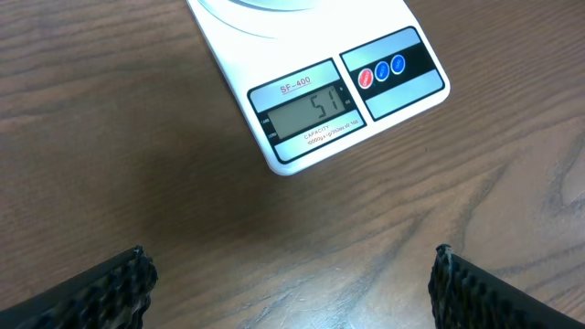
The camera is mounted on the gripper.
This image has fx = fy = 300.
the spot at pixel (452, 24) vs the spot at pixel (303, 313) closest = spot at pixel (303, 313)
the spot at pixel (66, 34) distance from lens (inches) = 8.5
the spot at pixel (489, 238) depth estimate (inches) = 8.2
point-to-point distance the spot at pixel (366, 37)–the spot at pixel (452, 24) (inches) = 3.8
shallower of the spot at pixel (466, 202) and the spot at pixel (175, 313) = spot at pixel (175, 313)
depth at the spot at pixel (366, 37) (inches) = 8.6
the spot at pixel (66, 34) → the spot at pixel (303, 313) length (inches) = 10.2
